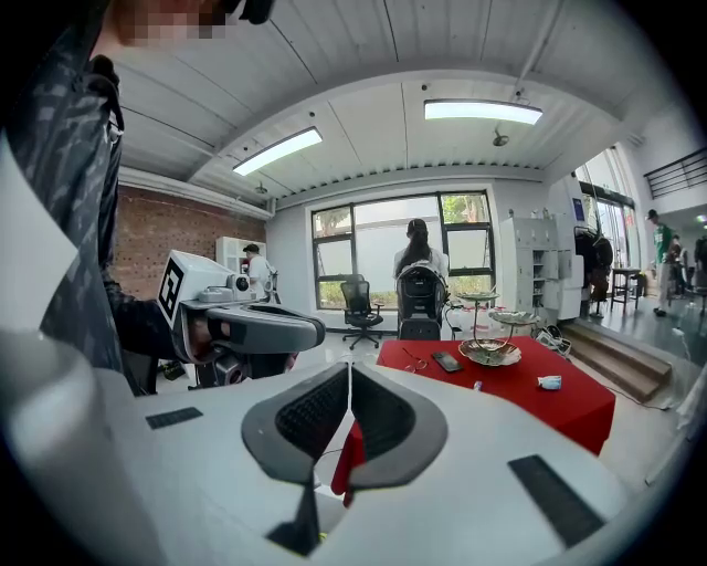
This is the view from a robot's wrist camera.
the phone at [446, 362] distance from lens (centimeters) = 58
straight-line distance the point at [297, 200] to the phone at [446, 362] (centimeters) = 367
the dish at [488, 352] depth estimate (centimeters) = 54
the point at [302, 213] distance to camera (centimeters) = 335
